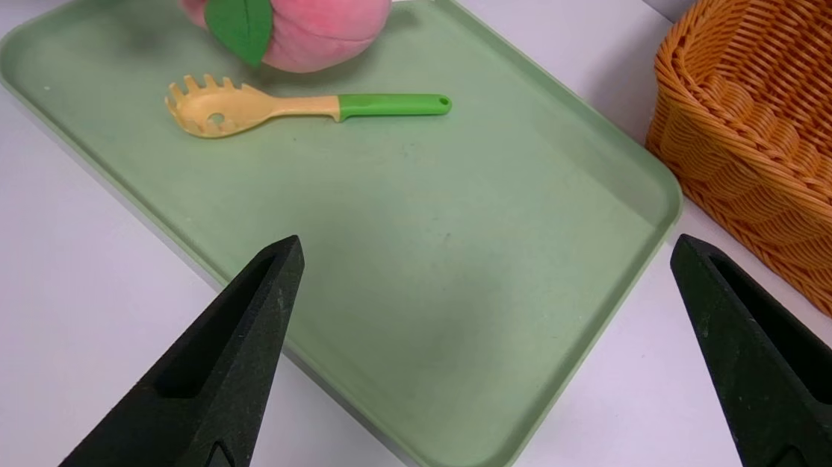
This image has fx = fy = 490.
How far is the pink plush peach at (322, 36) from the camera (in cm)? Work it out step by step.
Physical span ≈ 6.0 cm
Edge pixels: (272, 36), (376, 36)
Span in pixels = 376 - 272 = 104 px
Distance from the camera = focal length * physical span / span in pixels = 490 * 6.0 / 104 = 28.3 cm
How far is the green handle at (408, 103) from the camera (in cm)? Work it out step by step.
Physical span ≈ 7.6 cm
Edge pixels: (339, 107), (451, 101)
Span in pixels = sqrt((451 - 339)^2 + (107 - 101)^2) = 112 px
Distance from the camera = focal length * physical span / span in pixels = 490 * 7.6 / 112 = 33.2 cm
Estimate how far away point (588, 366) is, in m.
0.291
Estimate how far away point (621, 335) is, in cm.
30.3
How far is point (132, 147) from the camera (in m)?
0.283
